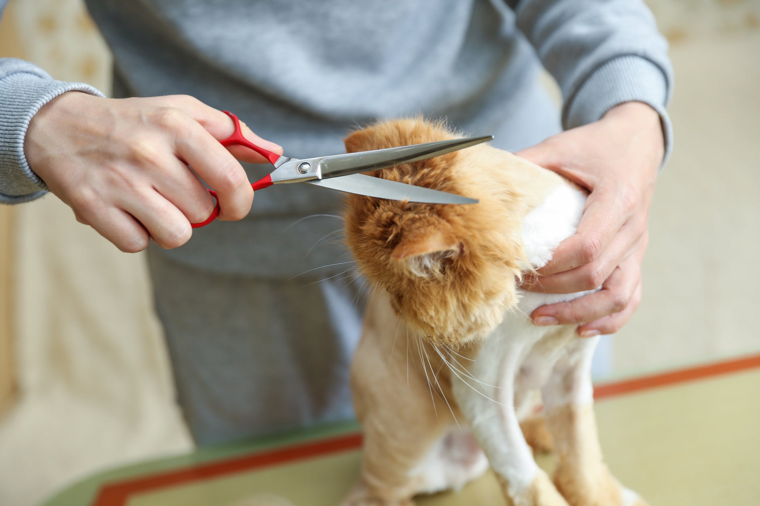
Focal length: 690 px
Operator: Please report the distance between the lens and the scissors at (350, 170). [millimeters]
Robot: about 421 millimeters
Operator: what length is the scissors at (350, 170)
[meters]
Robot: about 0.175 meters
